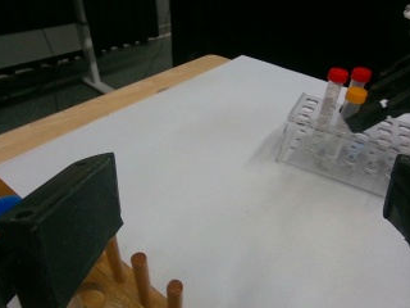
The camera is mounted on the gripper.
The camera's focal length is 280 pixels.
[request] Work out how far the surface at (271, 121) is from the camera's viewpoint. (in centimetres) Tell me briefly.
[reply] The distance from the camera to the surface at (271, 121) is 46.3 centimetres.
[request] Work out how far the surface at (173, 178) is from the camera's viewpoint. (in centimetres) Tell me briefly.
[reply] The distance from the camera to the surface at (173, 178) is 35.0 centimetres.
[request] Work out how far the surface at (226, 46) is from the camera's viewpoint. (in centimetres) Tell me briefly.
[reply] The distance from the camera to the surface at (226, 46) is 146.7 centimetres.
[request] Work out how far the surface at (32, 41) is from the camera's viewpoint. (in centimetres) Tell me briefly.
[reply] The distance from the camera to the surface at (32, 41) is 153.5 centimetres.
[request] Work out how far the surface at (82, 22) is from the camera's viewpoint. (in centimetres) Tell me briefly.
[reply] The distance from the camera to the surface at (82, 22) is 161.2 centimetres.
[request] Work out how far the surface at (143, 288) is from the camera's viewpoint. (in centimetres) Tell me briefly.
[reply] The distance from the camera to the surface at (143, 288) is 19.7 centimetres.
